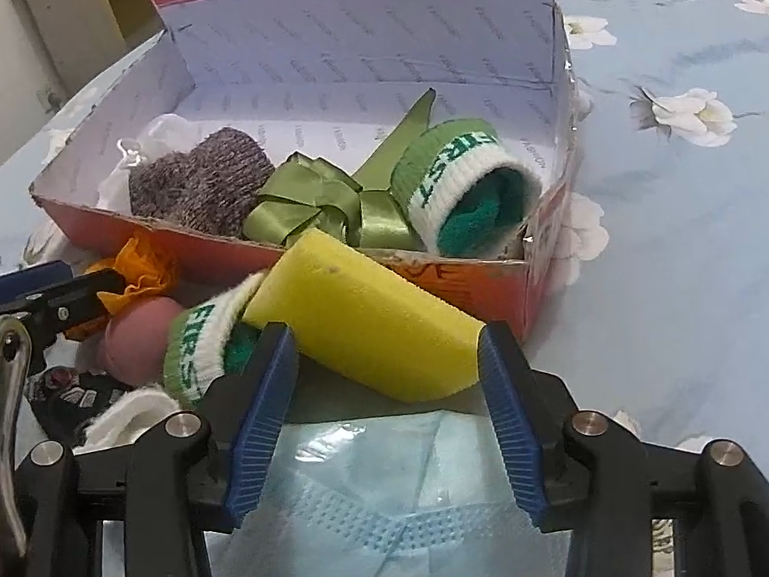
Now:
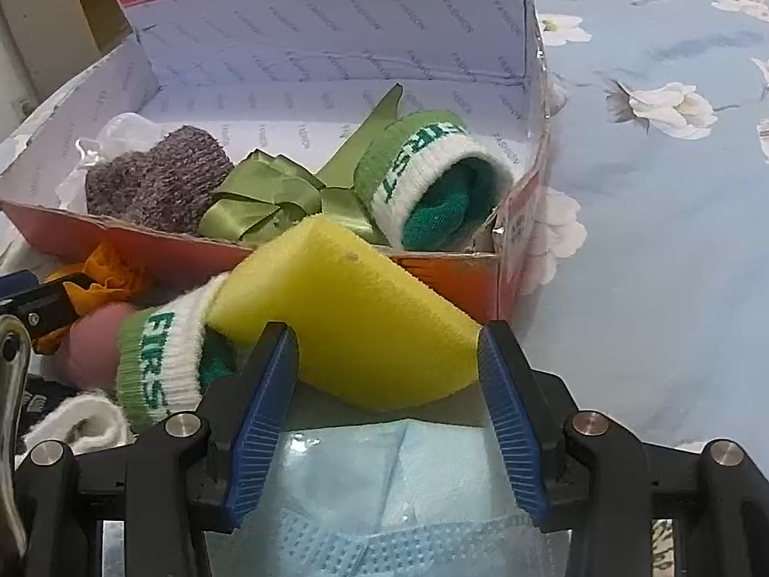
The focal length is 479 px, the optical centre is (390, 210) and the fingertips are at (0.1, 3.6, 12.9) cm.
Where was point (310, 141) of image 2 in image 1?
[346, 143]
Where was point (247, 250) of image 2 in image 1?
[280, 253]
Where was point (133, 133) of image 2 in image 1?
[173, 134]
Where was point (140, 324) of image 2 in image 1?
[188, 320]
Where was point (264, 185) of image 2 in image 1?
[304, 187]
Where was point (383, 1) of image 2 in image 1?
[416, 8]
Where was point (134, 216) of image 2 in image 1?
[180, 216]
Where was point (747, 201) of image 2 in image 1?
[762, 210]
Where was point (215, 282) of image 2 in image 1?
[247, 284]
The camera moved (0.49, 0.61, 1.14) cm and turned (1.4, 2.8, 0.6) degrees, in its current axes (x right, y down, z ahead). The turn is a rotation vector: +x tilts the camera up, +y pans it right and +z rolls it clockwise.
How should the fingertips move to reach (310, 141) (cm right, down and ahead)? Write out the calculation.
Match in image 1: (346, 143)
Lens distortion: small
Corrected for the turn = (346, 143) rotated by (-1.4, -2.8, -0.6) degrees = (322, 155)
Shift in y = 155 - 141 = 14 px
Pixels from centre = 155 - 210 = -55 px
Depth = (focal length * move down - pixels from centre * move ahead) / shift = (479 * 0.61 - (-55) * 1.14) / 14 = (292.19 - (-62.7)) / 14 = 354.89 / 14 = 25.3 cm
Right of the camera = (x - centre x) * depth / focal length = (310 - 390) * 25.3 / 479 = -4.2 cm
Down from the camera = (y - centre y) * depth / focal length = (141 - 210) * 25.3 / 479 = -3.6 cm
From the fingertips = (right, down, depth) - fingertips = (-4.2, -3.6, 25.3) - (0.1, 3.6, 12.9) = (-4.3, -7.2, 12.4) cm
Would closing now pinch that exact spot? no
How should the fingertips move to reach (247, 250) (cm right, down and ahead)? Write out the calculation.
Match in image 1: (280, 253)
Lens distortion: too large to triangulate
Depth ≈ 14.2 cm
Right of the camera ≈ -4.4 cm
Down from the camera ≈ 1.2 cm
From the fingertips = (right, down, depth) - fingertips = (-4.4, 1.2, 14.2) - (0.1, 3.6, 12.9) = (-4.5, -2.4, 1.3) cm
Would closing now pinch that exact spot? no
